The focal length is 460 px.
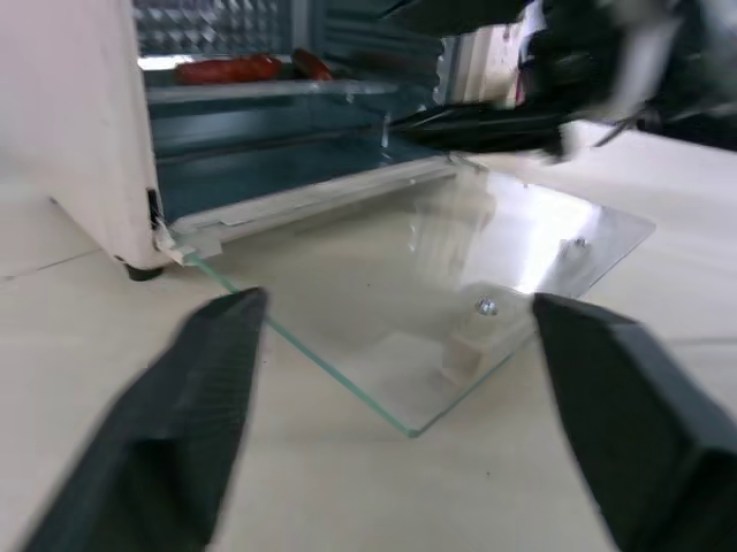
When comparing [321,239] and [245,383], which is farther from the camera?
[321,239]

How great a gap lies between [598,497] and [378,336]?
140 mm

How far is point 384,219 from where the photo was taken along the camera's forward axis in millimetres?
318

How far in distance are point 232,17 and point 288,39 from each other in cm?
5.8

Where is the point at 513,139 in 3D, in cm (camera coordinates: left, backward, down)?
(-7.1, -22.1, -6.8)

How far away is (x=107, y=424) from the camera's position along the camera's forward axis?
0.206 feet

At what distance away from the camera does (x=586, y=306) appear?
0.091 meters

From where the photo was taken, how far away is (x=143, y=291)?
0.222m

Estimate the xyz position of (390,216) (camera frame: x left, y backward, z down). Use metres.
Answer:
(-0.016, -0.321, -0.043)

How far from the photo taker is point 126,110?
182 millimetres

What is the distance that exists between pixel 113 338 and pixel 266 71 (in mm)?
317

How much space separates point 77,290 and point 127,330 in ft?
0.146

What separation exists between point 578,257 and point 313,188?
0.173 m

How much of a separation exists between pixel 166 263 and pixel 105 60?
0.313ft

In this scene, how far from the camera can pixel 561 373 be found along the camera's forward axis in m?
0.088

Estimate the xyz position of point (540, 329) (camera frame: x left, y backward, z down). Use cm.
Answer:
(-3.8, -10.1, 1.2)

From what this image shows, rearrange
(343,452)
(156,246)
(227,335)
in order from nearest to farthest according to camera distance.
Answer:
(227,335) < (343,452) < (156,246)

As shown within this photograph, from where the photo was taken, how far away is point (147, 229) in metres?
0.212

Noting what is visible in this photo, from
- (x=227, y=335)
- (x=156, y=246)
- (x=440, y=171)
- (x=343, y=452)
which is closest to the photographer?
(x=227, y=335)

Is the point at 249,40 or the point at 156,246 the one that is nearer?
the point at 156,246

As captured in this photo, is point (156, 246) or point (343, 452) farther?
point (156, 246)

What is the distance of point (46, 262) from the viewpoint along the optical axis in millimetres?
236

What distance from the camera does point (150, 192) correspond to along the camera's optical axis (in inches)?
8.08
